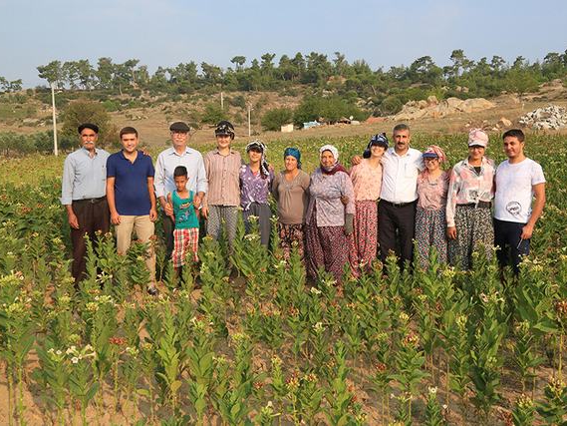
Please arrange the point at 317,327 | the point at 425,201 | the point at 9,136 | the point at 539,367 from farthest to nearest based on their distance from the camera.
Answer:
the point at 9,136 → the point at 425,201 → the point at 539,367 → the point at 317,327

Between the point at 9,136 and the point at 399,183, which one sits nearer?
the point at 399,183

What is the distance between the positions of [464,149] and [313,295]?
1892cm

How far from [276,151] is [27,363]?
22406 mm

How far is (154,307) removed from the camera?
13.2ft

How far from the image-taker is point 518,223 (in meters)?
5.24

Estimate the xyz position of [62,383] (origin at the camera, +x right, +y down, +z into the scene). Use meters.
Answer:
(-1.44, 1.11, 3.22)

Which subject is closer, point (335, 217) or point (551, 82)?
point (335, 217)

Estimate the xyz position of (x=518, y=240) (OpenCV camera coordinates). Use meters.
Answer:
(2.57, 0.30, 5.29)

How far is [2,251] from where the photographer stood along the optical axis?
5962 millimetres

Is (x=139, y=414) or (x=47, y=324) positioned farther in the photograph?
(x=47, y=324)

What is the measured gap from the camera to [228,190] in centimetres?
615

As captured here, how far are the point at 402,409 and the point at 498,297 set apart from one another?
2161 millimetres

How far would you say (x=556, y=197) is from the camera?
9.06 metres

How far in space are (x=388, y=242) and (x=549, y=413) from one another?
3388mm

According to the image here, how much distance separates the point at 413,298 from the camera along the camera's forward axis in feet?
16.1

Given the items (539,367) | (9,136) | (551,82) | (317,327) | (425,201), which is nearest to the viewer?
(317,327)

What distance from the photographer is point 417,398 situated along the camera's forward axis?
4.00 m

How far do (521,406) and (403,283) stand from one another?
2.29 meters

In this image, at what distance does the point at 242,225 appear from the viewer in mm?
5984

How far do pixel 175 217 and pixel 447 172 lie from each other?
132 inches

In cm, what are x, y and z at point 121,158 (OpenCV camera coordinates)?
(-194, -66, 589)

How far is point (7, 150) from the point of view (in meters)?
38.1
